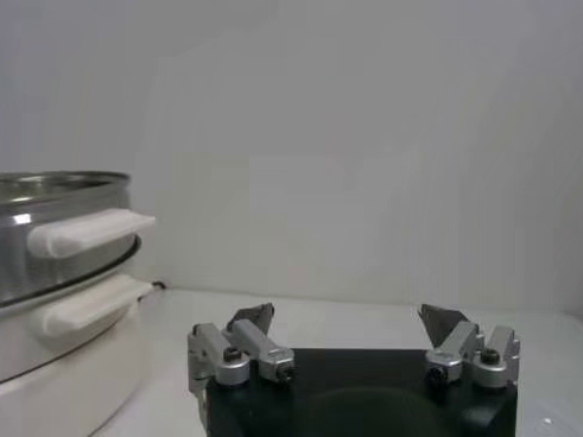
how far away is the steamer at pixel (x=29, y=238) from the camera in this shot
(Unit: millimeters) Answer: 294
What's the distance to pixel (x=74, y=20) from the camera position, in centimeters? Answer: 65.6
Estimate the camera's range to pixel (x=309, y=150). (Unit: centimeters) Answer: 57.5
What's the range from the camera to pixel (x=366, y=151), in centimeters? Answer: 54.9
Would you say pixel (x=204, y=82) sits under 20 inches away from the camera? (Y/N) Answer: N
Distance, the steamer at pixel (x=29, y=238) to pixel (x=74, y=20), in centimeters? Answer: 51.6
